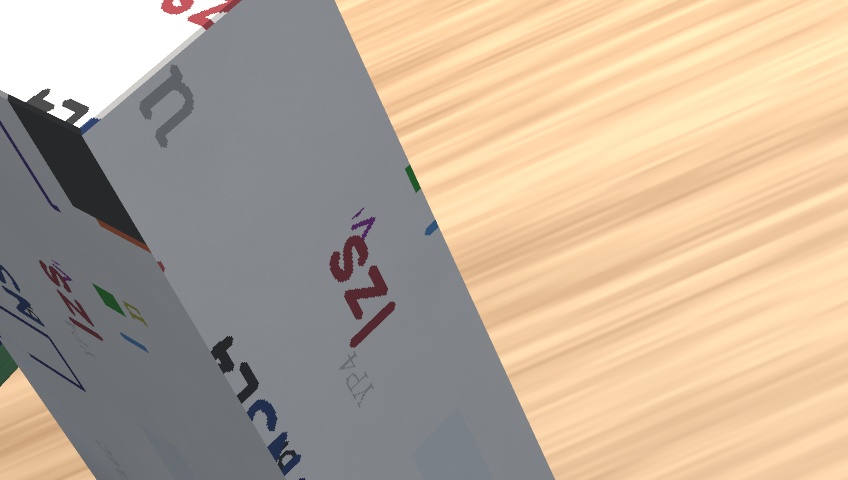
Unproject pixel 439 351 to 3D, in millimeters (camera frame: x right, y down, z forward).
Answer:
(4, 25, 445)

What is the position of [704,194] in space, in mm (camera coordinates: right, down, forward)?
(85, -14, 597)

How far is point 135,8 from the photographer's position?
387mm

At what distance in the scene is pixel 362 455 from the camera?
439 mm

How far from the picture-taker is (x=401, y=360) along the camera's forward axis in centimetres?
43.8

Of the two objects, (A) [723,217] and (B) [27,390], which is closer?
(A) [723,217]

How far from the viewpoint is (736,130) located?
613 millimetres

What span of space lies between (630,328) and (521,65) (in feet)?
0.463

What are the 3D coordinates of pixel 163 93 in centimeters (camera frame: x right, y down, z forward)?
(-4.9, -2.8, 37.2)

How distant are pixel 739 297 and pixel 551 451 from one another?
0.233 ft

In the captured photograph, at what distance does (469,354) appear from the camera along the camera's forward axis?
1.485 feet

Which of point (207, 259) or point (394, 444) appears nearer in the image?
point (207, 259)

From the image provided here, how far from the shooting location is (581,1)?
2.268 ft

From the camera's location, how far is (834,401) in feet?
1.709

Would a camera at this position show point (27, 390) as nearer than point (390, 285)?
No

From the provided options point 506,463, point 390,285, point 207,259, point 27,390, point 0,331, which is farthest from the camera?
point 27,390

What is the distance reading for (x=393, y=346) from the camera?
435mm

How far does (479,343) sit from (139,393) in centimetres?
8.2

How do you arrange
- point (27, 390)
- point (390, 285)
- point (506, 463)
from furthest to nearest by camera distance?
point (27, 390) → point (506, 463) → point (390, 285)

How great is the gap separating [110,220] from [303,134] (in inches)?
1.68

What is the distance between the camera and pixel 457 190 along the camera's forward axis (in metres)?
0.639

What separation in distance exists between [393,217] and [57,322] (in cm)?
10.2

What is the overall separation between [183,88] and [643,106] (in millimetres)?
288
